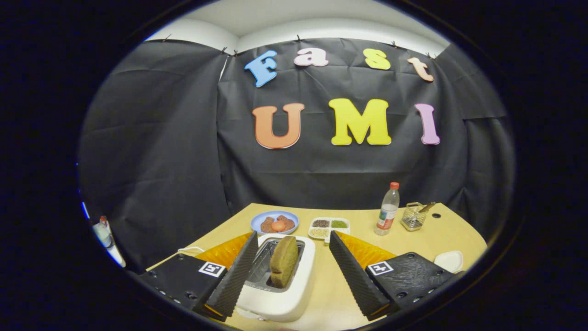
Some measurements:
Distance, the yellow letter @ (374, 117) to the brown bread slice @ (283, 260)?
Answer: 34.5 inches
